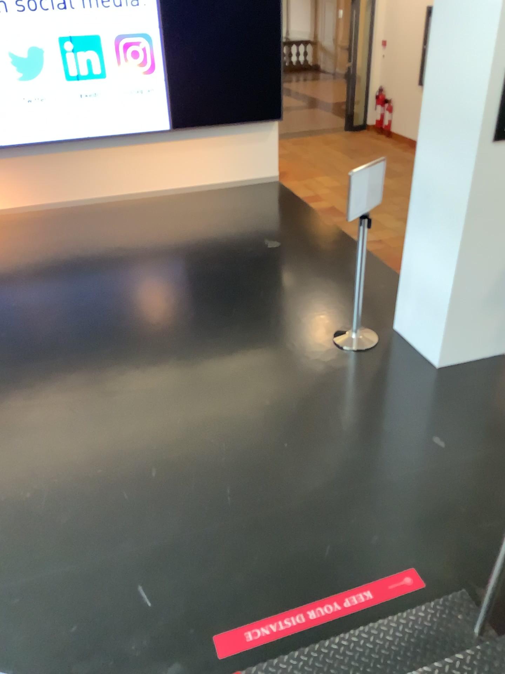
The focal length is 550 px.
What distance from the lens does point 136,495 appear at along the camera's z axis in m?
3.08

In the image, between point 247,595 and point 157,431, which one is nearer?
point 247,595

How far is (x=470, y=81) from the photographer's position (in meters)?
3.11

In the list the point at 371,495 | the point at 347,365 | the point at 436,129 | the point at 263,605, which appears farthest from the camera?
the point at 347,365

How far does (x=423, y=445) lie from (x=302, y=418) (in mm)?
761

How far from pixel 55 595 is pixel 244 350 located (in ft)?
7.29

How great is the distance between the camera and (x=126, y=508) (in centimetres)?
300

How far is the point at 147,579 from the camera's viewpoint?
2.62 meters

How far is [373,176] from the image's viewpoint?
400cm

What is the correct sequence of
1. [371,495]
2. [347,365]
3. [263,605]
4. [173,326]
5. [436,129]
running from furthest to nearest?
[173,326] → [347,365] → [436,129] → [371,495] → [263,605]

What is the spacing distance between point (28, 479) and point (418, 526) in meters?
2.18

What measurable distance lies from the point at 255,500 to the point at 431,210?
223cm

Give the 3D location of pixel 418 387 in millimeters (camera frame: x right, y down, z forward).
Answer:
(1160, 399, 3848)

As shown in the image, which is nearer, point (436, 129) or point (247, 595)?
point (247, 595)

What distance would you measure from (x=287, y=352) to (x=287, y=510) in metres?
1.53

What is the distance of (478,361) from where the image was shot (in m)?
4.08

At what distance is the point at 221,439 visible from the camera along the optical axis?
3.45 meters

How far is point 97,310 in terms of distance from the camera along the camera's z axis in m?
4.95

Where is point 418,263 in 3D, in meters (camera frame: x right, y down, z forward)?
(1.21, -0.48, 4.02)

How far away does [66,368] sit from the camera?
164 inches

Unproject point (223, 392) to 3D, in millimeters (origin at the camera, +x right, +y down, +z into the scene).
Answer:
(-195, 437, 3867)

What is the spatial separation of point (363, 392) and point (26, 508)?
7.28 feet
